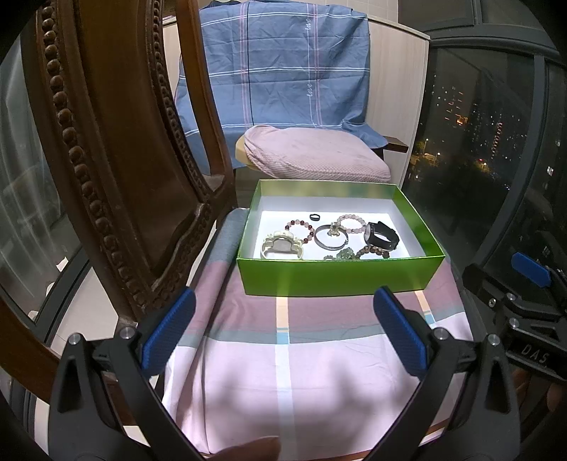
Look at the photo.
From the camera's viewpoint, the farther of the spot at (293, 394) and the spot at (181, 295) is the spot at (293, 394).
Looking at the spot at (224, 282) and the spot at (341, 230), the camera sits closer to the spot at (224, 282).
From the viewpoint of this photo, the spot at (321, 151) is 51.3 centimeters away.
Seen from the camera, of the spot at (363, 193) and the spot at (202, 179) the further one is the spot at (363, 193).
